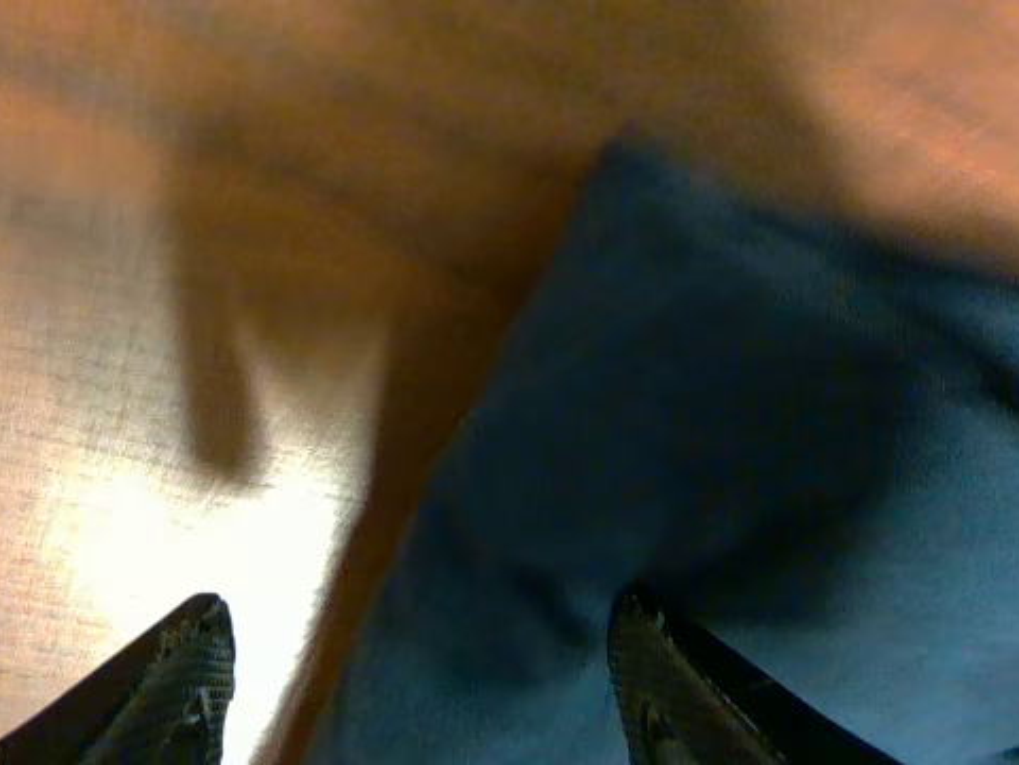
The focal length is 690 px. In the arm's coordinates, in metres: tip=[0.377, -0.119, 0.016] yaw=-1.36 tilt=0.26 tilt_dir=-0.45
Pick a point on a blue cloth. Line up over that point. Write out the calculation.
Blue cloth: at (780, 432)
Going straight down, the gripper lands at: (395, 550)
Error right in the picture ≈ 0.066 m
Error up in the picture ≈ 0.021 m
Picture right, in the arm's axes = (cos(yaw), sin(yaw)) = (cos(-1.36), sin(-1.36)) = (0.209, -0.978)
Picture up, in the arm's axes = (-sin(yaw), cos(yaw)) = (0.978, 0.209)
Move = error right × picture right + error up × picture up = 0.066 × (0.209, -0.978) + 0.021 × (0.978, 0.209) = (0.034, -0.060) m
New position = tip + move = (0.377, -0.119) + (0.034, -0.060) = (0.411, -0.179) m
Distance to move = √(0.034² + (-0.060)²) = 0.069 m
Lined up before the move (within 0.02 m)? 0.069 ≥ 0.02, so no
